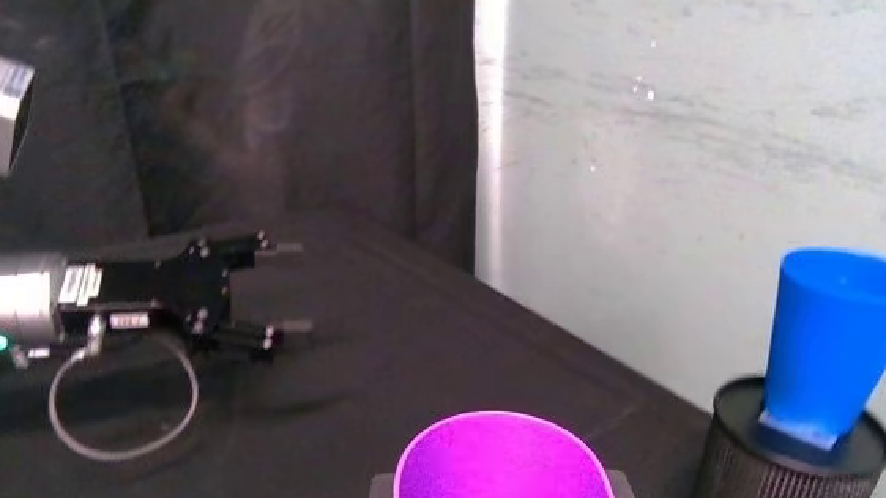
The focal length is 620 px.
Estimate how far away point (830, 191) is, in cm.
62.2
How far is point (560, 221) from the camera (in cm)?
97.9
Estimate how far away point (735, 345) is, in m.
0.757
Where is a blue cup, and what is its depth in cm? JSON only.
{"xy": [848, 304], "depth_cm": 27.2}
